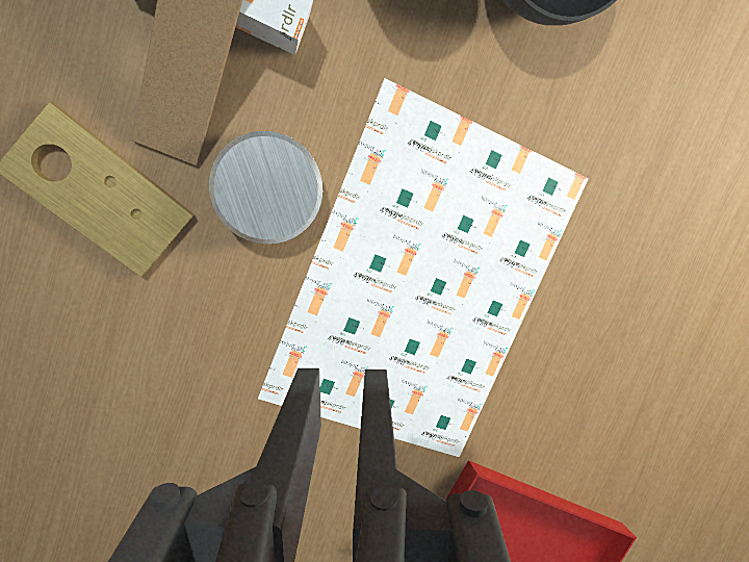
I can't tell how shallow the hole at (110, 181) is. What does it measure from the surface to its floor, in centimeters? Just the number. 0.3
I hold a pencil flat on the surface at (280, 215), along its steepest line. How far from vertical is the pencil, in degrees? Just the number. 90
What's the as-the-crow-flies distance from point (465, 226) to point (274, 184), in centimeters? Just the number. 17.6
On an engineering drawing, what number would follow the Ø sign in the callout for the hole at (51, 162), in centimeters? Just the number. 2.7
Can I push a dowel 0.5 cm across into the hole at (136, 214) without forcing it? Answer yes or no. yes
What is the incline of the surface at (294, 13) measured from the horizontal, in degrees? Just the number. 0
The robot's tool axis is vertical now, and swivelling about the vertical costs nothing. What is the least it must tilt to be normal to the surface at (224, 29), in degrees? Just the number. 26
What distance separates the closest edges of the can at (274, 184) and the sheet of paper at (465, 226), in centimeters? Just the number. 1.5
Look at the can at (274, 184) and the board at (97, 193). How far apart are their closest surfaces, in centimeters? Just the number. 2.0
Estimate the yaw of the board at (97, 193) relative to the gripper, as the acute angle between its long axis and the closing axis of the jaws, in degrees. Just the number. 41
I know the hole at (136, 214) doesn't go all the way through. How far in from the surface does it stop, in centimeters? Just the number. 0.4
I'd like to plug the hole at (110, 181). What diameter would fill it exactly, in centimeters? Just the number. 0.9
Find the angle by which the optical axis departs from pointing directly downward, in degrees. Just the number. 17
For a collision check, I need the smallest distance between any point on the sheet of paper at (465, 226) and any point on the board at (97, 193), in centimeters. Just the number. 10.2
